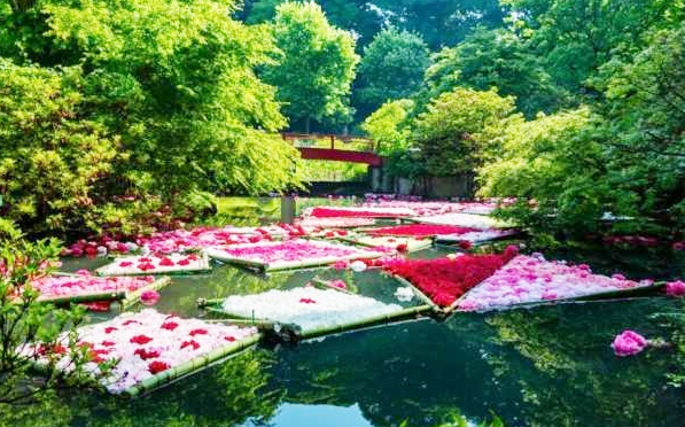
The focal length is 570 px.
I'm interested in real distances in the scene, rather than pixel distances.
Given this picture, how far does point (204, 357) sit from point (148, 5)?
10010 mm

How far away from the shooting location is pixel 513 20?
119 feet

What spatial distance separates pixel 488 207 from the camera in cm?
2257

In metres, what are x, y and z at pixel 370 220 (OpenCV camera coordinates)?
(0.82, 0.22, 17.13)

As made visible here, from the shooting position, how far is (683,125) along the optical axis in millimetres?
8513

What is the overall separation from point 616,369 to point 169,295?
5354 mm

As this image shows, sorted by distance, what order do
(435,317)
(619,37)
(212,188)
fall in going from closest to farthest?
(435,317) → (212,188) → (619,37)

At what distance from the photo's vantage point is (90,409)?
163 inches

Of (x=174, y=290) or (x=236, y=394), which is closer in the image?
(x=236, y=394)

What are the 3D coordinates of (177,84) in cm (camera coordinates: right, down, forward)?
(-384, -300, 1314)

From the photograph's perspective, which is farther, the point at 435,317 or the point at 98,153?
the point at 98,153

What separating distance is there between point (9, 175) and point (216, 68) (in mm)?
5303

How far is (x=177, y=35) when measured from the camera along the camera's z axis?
11.6m

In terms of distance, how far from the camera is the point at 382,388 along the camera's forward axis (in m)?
4.81

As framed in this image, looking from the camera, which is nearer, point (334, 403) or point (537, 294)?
point (334, 403)

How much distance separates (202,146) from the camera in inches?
529

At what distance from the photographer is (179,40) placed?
12.0m

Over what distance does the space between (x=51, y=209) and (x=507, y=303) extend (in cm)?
835

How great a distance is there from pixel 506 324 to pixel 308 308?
230 centimetres

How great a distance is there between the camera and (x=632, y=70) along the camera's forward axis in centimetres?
903

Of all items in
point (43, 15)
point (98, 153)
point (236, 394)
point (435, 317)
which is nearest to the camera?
point (236, 394)

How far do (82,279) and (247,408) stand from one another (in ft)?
15.4

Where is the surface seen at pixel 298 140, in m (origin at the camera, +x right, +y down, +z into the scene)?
(-2.45, -4.08, 31.94)
